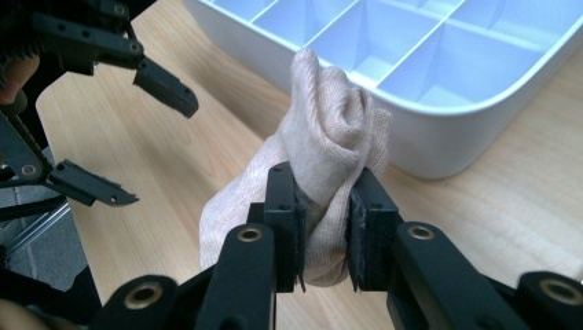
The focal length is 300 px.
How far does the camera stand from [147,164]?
27.9cm

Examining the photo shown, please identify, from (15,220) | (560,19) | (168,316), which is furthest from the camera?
(15,220)

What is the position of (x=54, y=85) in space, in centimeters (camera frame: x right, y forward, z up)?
(-32.7, 40.9, 10.9)

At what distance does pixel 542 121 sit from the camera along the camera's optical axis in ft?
0.615

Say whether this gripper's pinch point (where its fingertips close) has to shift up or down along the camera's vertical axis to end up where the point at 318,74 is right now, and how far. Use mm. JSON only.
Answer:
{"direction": "up", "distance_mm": 32}

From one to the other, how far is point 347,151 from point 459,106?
0.172 meters

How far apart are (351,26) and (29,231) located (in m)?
1.649

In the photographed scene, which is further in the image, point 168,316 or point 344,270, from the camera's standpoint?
point 344,270

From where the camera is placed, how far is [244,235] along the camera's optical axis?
66 millimetres

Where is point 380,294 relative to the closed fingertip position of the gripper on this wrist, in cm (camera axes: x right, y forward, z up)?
(4.2, 5.8, -6.8)

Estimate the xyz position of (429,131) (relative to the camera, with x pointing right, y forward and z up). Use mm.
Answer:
(63, 136, 15)

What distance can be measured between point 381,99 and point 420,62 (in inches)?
2.74

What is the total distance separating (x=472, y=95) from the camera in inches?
7.88

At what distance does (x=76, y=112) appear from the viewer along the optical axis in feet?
1.179

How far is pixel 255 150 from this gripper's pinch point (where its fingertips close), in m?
0.141

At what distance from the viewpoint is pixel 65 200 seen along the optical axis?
130.0 cm

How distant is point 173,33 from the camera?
37.6 centimetres

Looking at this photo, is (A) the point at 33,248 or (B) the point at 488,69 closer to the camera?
(B) the point at 488,69

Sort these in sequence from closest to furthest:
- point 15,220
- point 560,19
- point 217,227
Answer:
point 217,227
point 560,19
point 15,220

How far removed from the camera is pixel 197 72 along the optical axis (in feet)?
1.056

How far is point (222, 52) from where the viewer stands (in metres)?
0.326

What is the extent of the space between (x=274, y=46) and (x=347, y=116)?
124 millimetres

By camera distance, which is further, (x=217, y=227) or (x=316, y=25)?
(x=316, y=25)

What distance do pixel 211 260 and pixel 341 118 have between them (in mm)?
66

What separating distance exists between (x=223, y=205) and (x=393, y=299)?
5.9cm

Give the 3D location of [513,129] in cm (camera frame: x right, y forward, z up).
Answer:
(14.3, 19.1, 2.2)

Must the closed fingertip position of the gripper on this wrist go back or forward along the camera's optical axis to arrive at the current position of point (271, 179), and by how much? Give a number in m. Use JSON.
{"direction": "back", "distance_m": 0.028}
